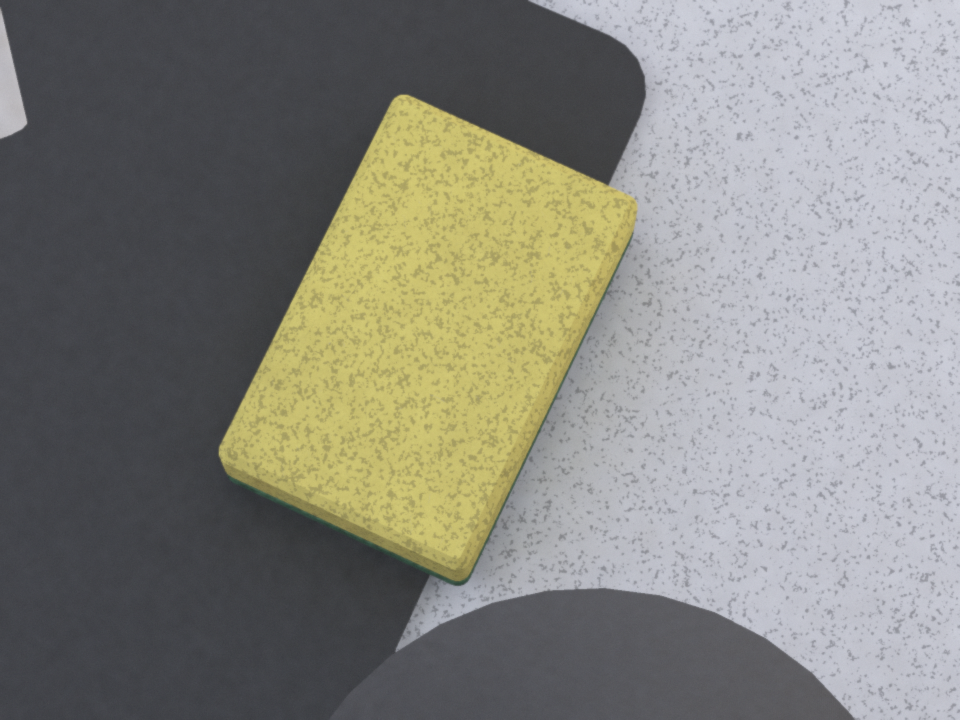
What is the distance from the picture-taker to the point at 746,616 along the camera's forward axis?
26.13 inches

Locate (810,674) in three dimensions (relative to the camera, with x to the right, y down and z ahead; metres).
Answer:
(0.044, 0.042, 0.427)

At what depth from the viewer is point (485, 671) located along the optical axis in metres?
0.41

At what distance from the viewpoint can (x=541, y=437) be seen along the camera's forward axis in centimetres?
67.2

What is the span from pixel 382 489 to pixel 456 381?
0.088 ft

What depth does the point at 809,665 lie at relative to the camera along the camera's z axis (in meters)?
0.66

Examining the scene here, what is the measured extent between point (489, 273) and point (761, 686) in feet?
0.82

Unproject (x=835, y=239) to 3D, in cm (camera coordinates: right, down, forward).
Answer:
(7.6, -2.6, 68.2)

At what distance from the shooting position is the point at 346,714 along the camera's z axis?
423 mm

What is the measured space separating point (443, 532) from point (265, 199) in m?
0.09

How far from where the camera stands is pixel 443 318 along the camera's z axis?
65.1 cm

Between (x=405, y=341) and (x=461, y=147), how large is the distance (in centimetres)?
4.3

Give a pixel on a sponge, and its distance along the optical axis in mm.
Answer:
(429, 339), 650 mm

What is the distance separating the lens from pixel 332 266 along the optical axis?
2.142 ft

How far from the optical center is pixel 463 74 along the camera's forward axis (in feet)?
2.25
